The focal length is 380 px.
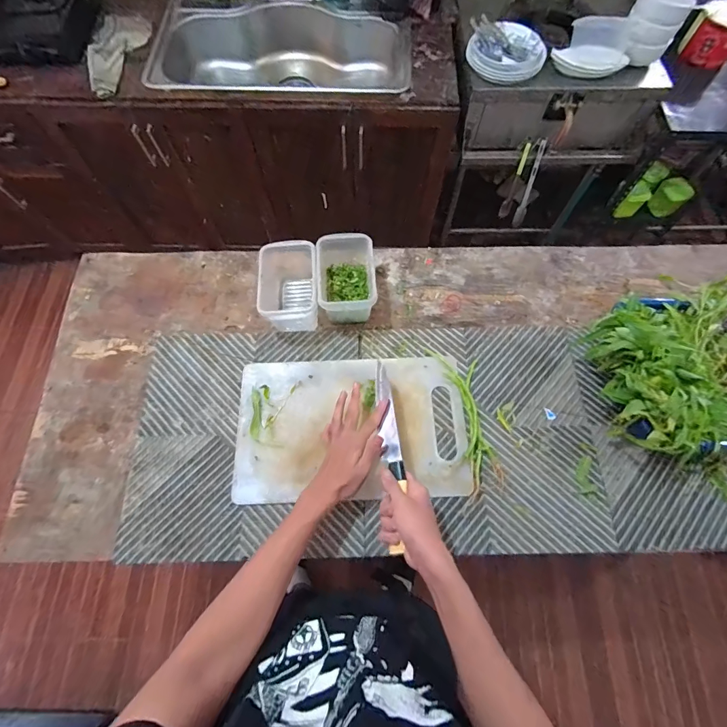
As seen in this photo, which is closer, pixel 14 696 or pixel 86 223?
pixel 14 696

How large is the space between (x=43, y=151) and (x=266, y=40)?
91.0 centimetres

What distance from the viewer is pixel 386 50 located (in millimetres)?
1368

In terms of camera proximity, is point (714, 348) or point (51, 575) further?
point (51, 575)

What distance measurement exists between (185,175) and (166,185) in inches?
5.87

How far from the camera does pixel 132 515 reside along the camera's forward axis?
0.629 metres

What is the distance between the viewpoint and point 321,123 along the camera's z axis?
122.3 cm

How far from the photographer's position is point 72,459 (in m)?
0.673

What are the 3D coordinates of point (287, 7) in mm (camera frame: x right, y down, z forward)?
(-271, -1273, 1365)

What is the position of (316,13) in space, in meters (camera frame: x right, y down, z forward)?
(-0.168, -1.260, 1.375)

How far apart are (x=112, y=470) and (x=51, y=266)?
1709mm

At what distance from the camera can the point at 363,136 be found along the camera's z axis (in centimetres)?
123.7

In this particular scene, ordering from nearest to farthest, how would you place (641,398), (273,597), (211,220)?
(273,597)
(641,398)
(211,220)

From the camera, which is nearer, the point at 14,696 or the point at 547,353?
the point at 547,353

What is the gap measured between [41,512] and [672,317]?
1.084m

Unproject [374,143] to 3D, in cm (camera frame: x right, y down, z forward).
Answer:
(3.7, -72.4, 125.7)

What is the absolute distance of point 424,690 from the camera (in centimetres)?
38.8

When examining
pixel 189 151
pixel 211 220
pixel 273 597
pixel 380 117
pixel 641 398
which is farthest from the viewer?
pixel 211 220

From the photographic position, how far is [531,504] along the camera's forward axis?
0.627m

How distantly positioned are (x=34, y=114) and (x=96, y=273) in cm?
89.1

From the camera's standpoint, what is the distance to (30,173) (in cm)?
143.8

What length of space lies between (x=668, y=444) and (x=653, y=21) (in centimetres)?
119.2

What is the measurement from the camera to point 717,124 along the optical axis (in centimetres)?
112.0
